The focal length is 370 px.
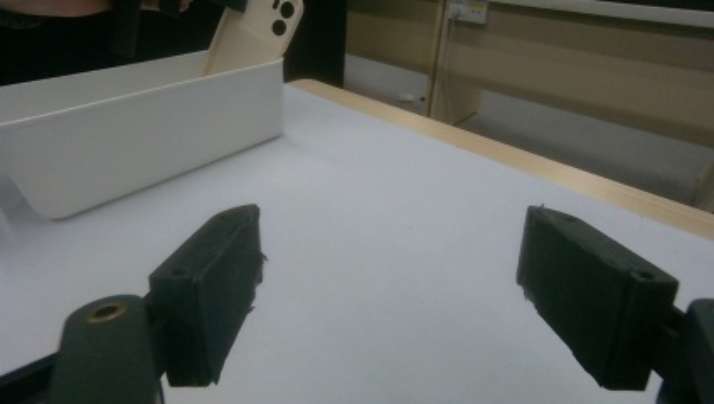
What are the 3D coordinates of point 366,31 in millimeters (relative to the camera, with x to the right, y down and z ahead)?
(48, -883, 1891)

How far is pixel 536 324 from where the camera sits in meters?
0.244

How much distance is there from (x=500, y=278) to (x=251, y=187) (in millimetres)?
246

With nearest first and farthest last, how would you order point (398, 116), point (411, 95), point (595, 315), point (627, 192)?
point (595, 315) → point (627, 192) → point (398, 116) → point (411, 95)

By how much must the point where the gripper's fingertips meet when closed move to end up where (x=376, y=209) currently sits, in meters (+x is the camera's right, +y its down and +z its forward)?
(0.009, 0.001, 0.233)

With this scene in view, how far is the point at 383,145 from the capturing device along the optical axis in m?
0.453

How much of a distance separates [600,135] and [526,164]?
77.42 inches

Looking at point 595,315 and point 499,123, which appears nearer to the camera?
point 595,315

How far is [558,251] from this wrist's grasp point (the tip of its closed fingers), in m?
0.048

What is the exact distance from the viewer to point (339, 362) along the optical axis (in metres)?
0.220

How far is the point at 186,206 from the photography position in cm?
34.3

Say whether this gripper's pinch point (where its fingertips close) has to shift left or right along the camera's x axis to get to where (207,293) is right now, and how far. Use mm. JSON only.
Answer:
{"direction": "left", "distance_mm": 36}

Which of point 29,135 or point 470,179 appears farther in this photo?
point 470,179

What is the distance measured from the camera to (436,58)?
5.597 ft

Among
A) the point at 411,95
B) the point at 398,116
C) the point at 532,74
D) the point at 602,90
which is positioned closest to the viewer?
the point at 398,116

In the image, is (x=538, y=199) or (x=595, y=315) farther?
(x=538, y=199)

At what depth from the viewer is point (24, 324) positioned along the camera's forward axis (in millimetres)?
236

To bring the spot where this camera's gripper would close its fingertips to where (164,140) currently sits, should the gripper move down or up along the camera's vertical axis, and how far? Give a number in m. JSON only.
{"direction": "up", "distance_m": 0.065}

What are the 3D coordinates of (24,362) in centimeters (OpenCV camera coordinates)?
(-19.5, 9.5, 21.4)

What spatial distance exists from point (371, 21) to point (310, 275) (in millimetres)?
1844

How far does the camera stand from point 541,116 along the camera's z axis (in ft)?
7.358

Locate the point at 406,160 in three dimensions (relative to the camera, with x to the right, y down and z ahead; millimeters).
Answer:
(57, -47, 423)

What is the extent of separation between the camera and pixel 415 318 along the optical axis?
246 millimetres

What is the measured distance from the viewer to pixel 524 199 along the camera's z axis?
36.3 centimetres

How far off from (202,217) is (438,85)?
166.5cm

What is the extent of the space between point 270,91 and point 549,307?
38.8 centimetres

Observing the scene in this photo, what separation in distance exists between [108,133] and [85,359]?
0.323 metres
